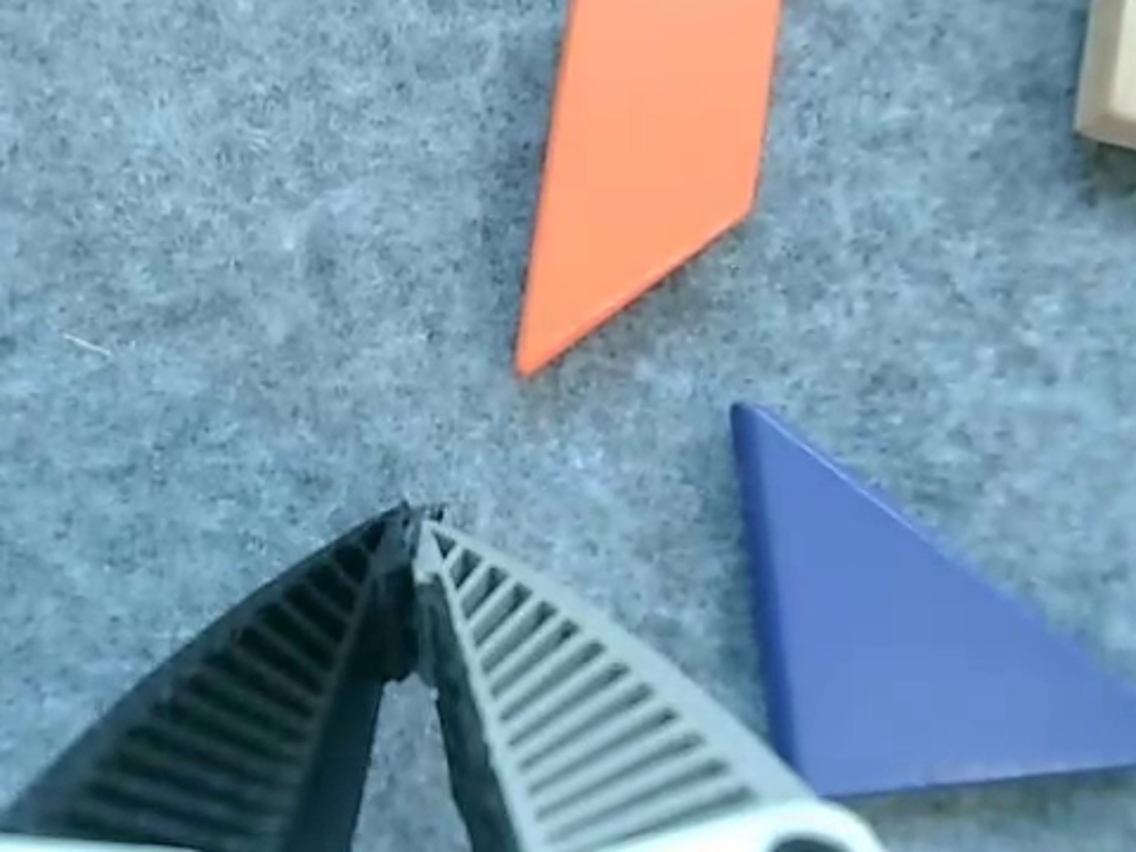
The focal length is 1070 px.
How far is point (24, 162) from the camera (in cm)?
13.6
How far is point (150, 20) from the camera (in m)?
0.14
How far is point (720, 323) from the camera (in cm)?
13.3
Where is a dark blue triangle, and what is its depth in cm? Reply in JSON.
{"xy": [912, 640], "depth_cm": 12.1}
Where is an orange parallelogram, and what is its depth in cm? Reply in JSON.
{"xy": [663, 107], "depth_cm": 12.6}
